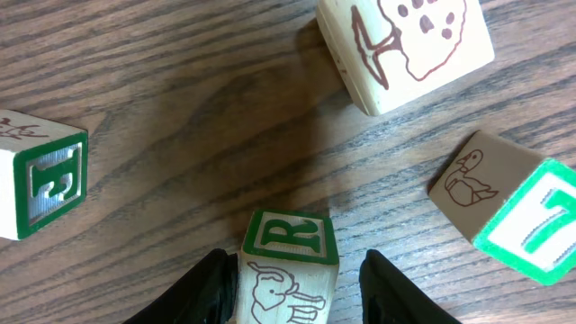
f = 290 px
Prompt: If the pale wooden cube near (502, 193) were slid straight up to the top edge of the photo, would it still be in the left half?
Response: no

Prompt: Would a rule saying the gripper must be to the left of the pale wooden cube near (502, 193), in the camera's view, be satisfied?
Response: yes

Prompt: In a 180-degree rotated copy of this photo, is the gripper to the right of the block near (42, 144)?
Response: no

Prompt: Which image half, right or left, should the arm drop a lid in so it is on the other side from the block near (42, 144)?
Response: right

